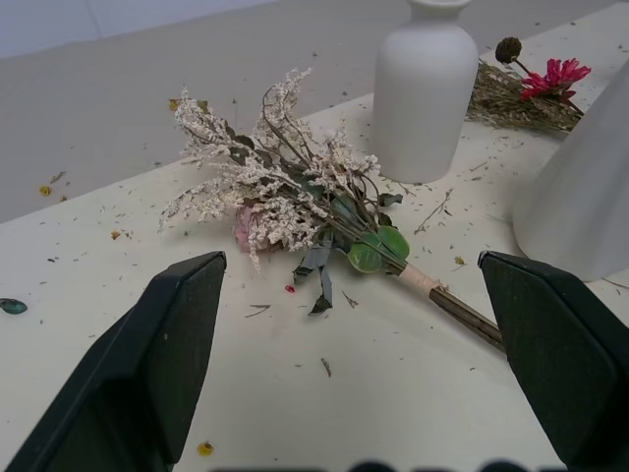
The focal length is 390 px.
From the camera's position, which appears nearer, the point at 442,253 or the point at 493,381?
the point at 493,381

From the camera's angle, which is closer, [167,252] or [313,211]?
[313,211]

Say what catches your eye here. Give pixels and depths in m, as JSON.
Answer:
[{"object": "fuller bouquet", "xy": [294, 192], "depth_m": 0.237}]

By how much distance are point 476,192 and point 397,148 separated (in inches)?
3.04

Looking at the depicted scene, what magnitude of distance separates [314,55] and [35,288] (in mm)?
434

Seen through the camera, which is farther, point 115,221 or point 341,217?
point 115,221

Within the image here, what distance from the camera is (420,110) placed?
0.282 meters

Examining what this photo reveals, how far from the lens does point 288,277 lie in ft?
0.868

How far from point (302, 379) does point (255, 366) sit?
2.8 centimetres

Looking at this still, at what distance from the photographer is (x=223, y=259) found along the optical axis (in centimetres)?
10.0

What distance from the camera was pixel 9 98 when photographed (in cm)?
45.5

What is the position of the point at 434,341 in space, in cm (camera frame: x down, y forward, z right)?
(6.1, 22.9, 7.2)

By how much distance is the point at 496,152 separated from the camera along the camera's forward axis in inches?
14.18

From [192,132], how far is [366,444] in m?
0.211

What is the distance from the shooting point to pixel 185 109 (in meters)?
0.257

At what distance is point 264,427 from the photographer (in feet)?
0.651

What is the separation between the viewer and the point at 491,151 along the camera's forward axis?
1.186 feet

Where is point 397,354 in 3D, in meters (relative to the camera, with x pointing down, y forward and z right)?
(0.068, 0.224, 0.049)
